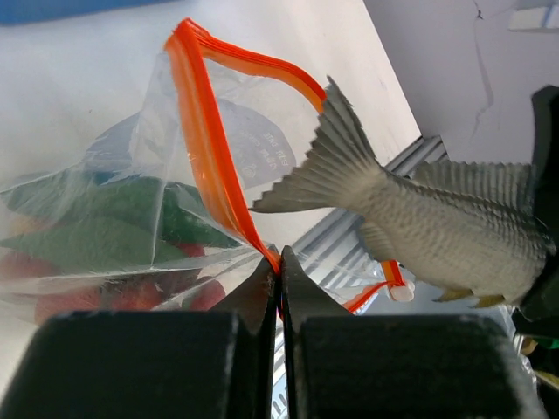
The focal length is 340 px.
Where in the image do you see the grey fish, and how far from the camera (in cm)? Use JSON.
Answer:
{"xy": [428, 223], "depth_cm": 14.7}

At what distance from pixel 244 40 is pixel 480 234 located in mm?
416

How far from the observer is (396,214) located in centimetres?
14.5

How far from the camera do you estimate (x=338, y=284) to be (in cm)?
49.3

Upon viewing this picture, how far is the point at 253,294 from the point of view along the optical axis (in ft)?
0.301

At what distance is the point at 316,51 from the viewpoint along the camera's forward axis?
0.561 m

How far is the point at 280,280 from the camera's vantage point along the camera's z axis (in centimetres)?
10.8

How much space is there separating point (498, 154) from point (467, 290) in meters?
0.700

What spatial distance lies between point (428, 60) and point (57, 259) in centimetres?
77.8

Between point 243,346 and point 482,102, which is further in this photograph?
point 482,102

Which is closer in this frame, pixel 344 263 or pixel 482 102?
pixel 344 263

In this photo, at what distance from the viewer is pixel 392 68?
0.734m

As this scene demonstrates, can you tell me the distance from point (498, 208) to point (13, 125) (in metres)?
0.357

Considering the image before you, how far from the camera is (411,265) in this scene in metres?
0.161

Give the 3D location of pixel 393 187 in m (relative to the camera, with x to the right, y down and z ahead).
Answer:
(0.047, -0.009, 0.140)

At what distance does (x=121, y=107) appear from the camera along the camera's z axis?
0.340m

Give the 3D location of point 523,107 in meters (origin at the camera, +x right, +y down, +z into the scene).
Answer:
(0.482, -0.200, 0.663)

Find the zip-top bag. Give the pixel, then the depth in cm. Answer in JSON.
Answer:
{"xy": [132, 131], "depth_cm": 33.6}
